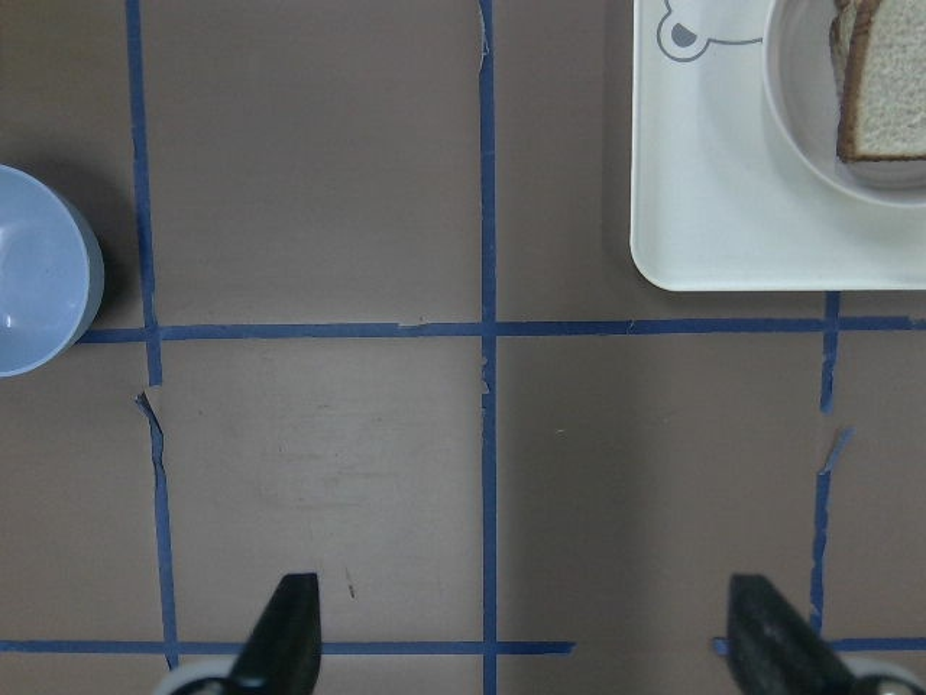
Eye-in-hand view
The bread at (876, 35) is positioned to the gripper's right.
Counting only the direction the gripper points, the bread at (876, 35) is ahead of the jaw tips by 28.0 cm.
